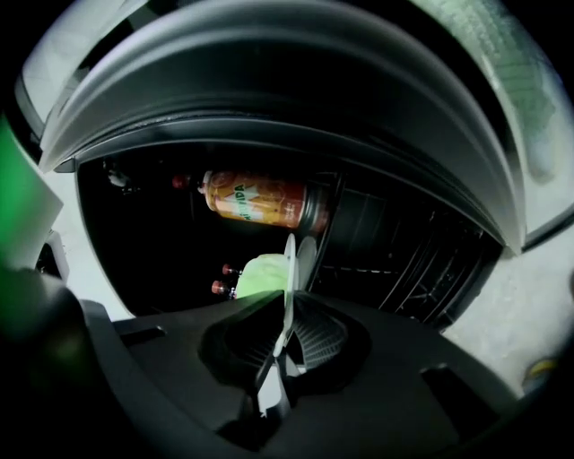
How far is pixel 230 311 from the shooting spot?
65mm

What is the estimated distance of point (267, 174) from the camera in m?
0.137

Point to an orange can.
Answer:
(261, 202)

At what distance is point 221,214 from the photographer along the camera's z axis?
0.150 meters
